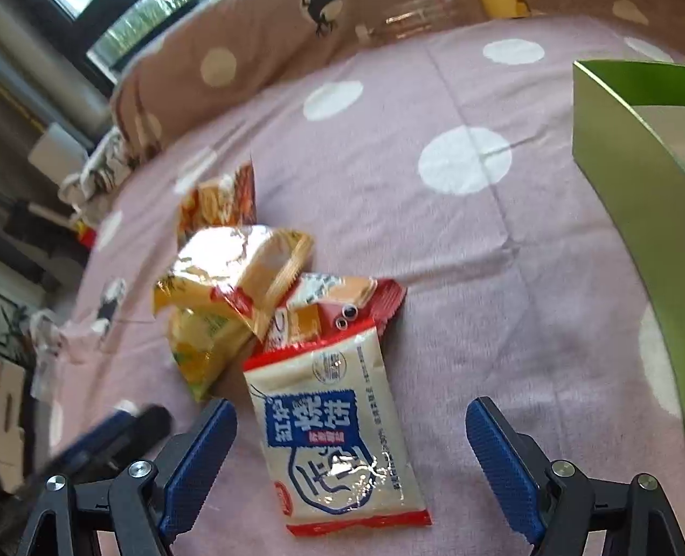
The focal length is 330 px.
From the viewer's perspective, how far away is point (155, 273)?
11.97 inches

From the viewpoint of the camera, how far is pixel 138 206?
0.416 m

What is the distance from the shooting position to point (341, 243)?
0.215m

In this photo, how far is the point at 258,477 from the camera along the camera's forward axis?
0.507 feet

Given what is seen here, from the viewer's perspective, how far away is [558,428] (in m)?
0.107

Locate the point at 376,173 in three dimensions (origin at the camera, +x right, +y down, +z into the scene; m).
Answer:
(0.025, -0.077, 0.235)

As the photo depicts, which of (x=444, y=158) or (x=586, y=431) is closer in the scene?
(x=586, y=431)

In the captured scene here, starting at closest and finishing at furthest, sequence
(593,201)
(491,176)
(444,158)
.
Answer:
(593,201) < (491,176) < (444,158)

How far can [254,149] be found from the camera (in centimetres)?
33.5

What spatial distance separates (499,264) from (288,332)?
118mm

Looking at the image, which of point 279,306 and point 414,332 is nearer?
point 414,332

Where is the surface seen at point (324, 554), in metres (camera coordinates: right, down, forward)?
(-0.010, 0.130, 0.117)

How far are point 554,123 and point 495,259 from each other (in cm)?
13.3

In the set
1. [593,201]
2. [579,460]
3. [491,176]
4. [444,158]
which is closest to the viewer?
[579,460]

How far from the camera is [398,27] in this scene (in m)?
0.370

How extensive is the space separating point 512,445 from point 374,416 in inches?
2.58

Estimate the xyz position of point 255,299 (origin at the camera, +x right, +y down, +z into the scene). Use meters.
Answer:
(-0.047, 0.011, 0.177)

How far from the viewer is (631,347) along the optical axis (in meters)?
0.107

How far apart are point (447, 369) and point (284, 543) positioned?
122 millimetres

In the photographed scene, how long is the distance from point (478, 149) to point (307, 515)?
24.2 cm

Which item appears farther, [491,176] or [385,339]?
[491,176]

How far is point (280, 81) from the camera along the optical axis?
1.487 ft

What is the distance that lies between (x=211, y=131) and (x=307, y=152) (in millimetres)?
246
